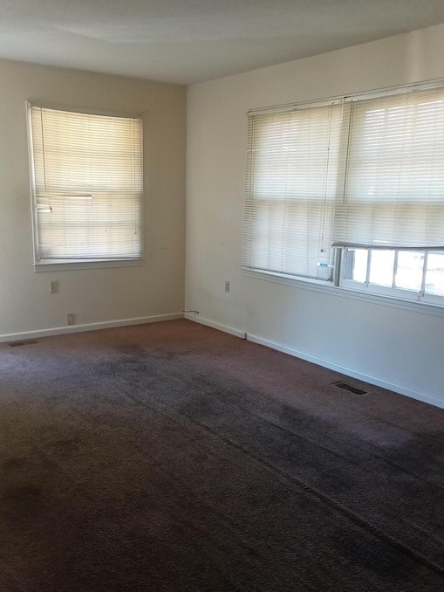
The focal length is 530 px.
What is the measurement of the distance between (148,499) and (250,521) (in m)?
0.50

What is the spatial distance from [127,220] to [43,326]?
1375 millimetres

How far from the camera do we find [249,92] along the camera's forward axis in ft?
16.3

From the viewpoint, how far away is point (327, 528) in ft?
7.62

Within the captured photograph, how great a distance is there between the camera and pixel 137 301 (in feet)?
18.9

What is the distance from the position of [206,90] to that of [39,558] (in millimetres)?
4653

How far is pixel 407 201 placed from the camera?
378 cm

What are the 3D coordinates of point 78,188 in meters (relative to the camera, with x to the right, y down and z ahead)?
(-1.39, -1.04, 5.16)

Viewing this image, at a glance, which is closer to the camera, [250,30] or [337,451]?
[337,451]

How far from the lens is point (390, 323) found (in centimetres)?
397

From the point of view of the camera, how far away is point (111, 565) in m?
2.03

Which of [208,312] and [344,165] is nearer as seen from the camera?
[344,165]

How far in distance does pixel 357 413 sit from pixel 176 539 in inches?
70.5

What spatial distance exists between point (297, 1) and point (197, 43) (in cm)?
111

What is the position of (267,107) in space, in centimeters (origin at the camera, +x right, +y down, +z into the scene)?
(40, -165, 479)

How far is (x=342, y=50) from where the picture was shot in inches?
163

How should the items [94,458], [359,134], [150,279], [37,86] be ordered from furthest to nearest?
[150,279] → [37,86] → [359,134] → [94,458]

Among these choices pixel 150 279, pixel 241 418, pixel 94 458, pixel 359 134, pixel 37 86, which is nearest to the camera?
pixel 94 458

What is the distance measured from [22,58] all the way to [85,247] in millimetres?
1729

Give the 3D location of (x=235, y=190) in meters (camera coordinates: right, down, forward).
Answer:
(0.12, -1.02, 5.26)

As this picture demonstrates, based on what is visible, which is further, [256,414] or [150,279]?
[150,279]

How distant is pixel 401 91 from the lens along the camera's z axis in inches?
147

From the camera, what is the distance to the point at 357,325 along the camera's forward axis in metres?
4.22
